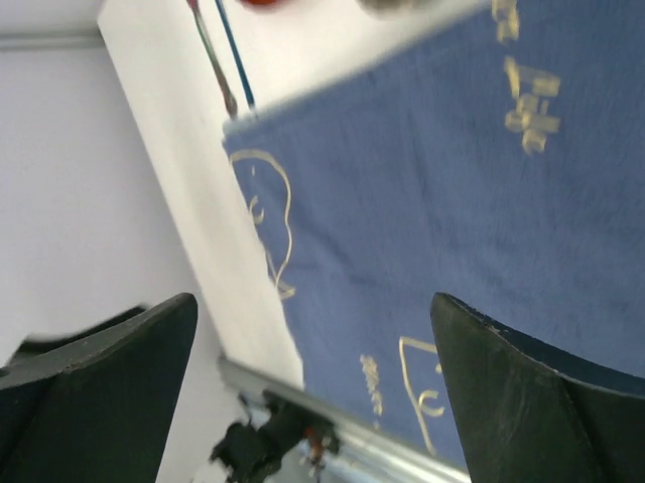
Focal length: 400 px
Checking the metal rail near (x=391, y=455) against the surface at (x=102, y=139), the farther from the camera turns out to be the surface at (x=102, y=139).
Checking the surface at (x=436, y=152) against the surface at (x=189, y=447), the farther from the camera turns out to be the surface at (x=189, y=447).
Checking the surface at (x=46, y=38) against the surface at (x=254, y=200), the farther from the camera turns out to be the surface at (x=46, y=38).
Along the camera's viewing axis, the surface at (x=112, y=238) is 79.0 centimetres out.
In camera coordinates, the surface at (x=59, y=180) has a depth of 73.5 centimetres.
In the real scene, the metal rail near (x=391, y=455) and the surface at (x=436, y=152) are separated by 41.3 centimetres, point to point.
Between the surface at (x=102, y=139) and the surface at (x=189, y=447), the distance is 69.2 centimetres.
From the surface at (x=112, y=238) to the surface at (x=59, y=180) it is 14.1 centimetres.
